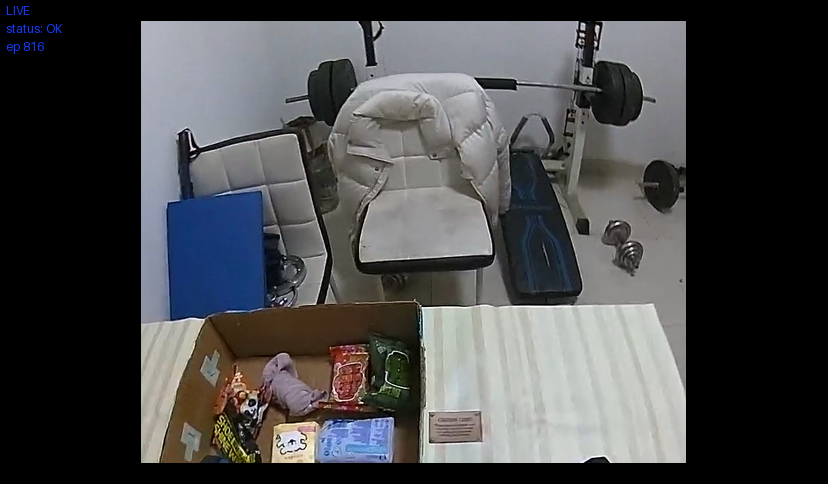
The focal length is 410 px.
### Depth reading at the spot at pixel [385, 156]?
roughly 1.421 m

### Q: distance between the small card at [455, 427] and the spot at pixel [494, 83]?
roughly 1.569 m

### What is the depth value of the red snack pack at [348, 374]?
roughly 0.544 m

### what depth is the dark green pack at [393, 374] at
roughly 0.515 m

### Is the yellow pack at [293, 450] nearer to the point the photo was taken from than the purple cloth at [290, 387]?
yes

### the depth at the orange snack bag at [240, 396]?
roughly 0.508 m

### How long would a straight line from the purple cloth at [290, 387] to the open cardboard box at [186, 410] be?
roughly 0.157 m

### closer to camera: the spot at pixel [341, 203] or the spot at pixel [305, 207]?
the spot at pixel [305, 207]

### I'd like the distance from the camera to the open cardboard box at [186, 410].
roughly 0.465 m

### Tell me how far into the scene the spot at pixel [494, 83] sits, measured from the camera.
roughly 1.706 m

